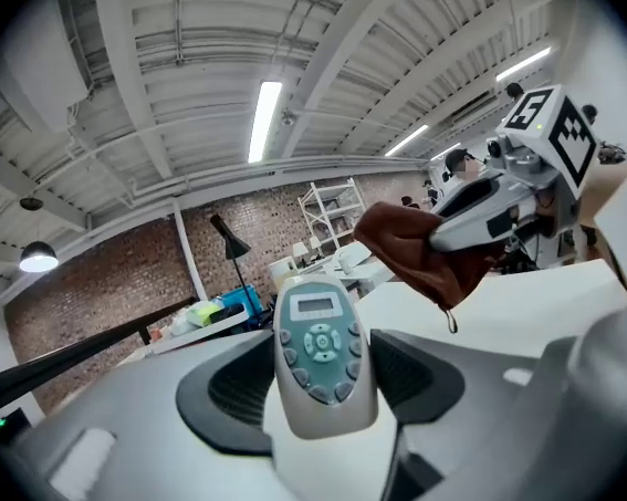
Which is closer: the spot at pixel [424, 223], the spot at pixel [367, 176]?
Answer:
The spot at pixel [424, 223] is closer.
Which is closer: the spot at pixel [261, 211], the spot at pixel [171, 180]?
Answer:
The spot at pixel [171, 180] is closer.
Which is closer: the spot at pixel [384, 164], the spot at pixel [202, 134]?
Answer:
The spot at pixel [202, 134] is closer.
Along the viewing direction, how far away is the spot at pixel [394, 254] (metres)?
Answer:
Estimated at 0.15 m.
